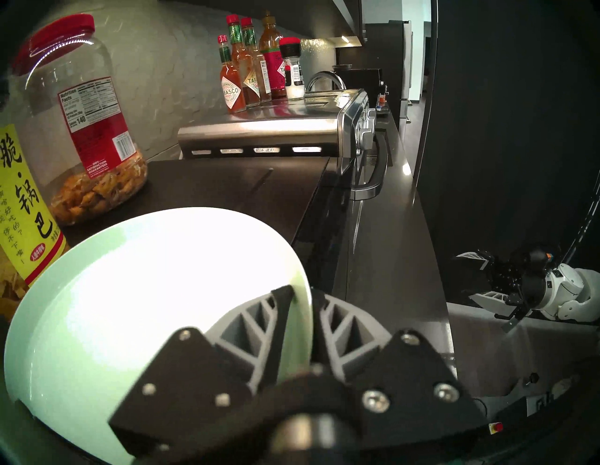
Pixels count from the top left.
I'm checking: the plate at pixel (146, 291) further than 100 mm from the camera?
yes

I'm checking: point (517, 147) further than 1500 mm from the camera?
no

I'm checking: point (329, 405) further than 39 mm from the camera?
yes

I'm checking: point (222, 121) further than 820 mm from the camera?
no

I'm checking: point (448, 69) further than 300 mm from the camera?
yes

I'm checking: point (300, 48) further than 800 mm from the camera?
no

